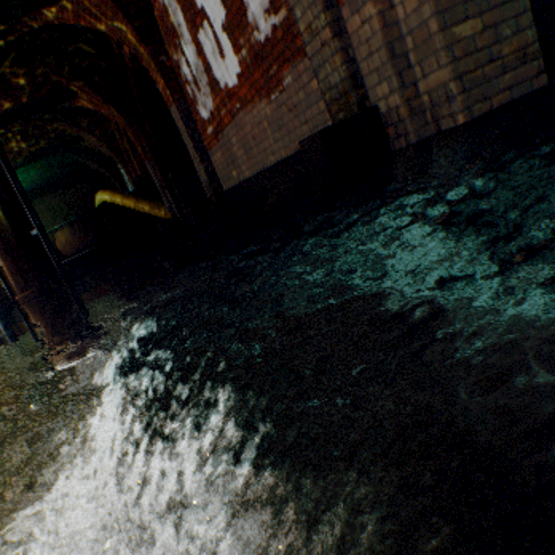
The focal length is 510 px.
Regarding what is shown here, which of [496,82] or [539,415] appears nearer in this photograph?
[539,415]

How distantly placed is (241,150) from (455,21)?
160 inches

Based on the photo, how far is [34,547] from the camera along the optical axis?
38.2 ft

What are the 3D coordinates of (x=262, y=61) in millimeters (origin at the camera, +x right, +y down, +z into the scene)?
(-188, -2117, 5520)

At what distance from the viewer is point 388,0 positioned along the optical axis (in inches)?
142

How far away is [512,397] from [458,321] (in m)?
0.60

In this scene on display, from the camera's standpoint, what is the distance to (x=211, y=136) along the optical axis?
8150 mm

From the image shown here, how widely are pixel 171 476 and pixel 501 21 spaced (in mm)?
10892

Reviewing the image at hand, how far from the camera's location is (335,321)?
7.92ft

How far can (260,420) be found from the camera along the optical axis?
7.58ft

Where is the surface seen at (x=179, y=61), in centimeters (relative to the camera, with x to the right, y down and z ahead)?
(-150, -314, 801)

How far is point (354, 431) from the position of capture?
1.91 m

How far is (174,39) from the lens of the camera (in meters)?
7.77

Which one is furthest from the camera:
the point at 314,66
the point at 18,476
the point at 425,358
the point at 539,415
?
the point at 18,476

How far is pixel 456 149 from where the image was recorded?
11.3 ft

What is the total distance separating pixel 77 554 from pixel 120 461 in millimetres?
2560

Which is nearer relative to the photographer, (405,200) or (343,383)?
(343,383)

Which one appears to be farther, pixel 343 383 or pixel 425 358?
pixel 343 383

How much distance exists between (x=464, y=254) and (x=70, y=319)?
9390 millimetres

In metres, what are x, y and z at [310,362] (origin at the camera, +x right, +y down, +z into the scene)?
(0.15, 0.41, 2.38)

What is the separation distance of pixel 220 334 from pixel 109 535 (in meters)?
10.5

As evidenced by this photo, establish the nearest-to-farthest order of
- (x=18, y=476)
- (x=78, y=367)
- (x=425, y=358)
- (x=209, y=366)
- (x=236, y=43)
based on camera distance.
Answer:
(x=425, y=358) → (x=209, y=366) → (x=236, y=43) → (x=78, y=367) → (x=18, y=476)

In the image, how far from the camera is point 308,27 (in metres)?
4.15
